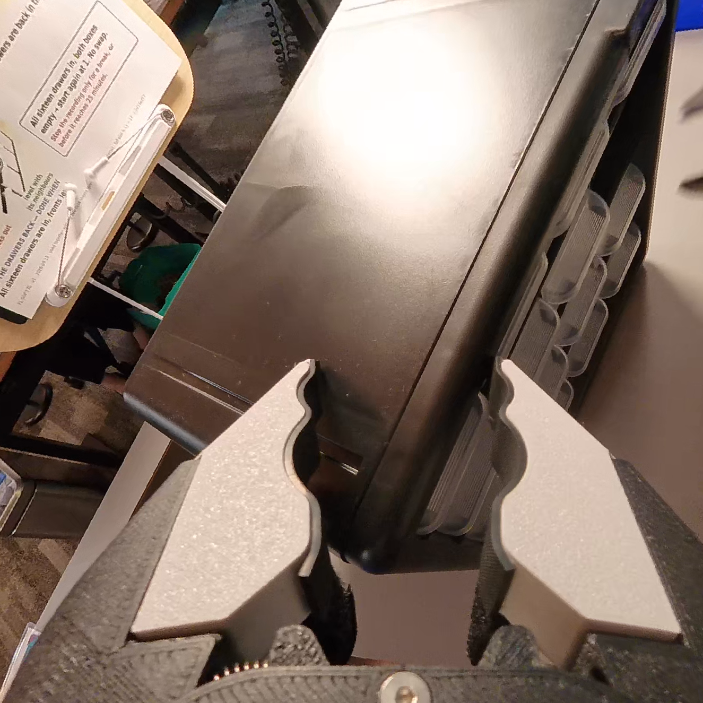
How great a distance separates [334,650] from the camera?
0.298 metres

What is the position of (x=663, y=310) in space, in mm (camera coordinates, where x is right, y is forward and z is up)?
(234, 299, 29)

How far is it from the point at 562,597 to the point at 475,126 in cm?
16.4

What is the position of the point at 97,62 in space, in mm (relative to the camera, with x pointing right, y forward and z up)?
(-212, 441, 240)

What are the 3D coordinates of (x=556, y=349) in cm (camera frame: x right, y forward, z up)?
(11.6, 22.9, 0.0)

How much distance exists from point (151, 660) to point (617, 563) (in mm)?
71

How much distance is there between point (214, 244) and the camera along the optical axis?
226 millimetres

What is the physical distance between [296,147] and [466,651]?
0.324 m

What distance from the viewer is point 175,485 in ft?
0.289

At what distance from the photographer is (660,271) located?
31.3 centimetres

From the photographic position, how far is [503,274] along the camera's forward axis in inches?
5.43

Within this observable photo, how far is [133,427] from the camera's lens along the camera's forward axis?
207.6 centimetres

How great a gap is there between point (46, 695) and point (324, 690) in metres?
0.036

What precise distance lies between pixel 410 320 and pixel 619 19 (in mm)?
125

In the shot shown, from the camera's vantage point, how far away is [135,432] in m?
2.058

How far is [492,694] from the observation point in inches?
1.71

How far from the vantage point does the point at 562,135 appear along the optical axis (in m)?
0.148
